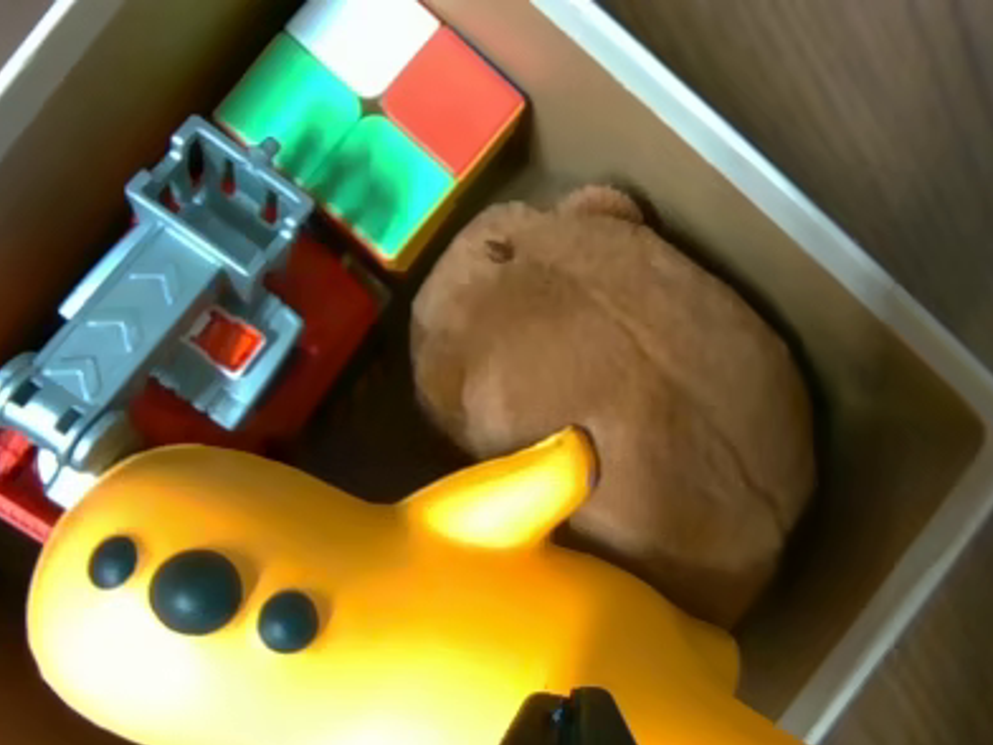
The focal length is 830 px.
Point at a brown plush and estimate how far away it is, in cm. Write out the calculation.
Pixel: (632, 416)
Endpoints: (455, 242), (787, 536)
Size in the image = √((787 - 455)² + (536 - 242)²) = 443 px
Physical size ≈ 10.1 cm
Depth = focal length × physical size / size in the image = 830 × 10.1 / 443 = 18.9 cm
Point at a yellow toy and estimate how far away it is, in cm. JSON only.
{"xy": [368, 662], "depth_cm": 13.7}
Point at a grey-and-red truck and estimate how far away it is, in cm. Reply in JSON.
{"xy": [165, 320], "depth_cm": 15.3}
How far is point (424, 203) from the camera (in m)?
0.186
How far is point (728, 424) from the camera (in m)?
0.181
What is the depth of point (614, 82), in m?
0.157
